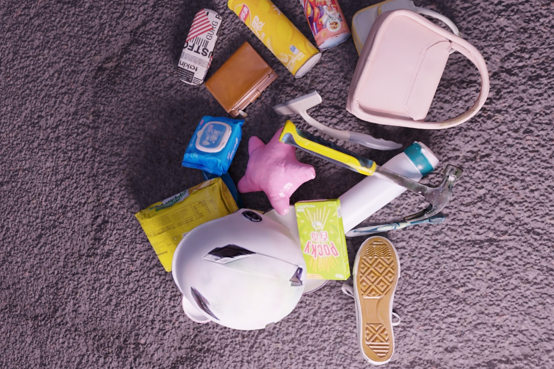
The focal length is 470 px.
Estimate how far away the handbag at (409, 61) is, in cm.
83.5
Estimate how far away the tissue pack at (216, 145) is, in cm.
98.9
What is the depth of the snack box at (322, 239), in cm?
91.8
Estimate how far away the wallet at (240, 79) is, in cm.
100.6
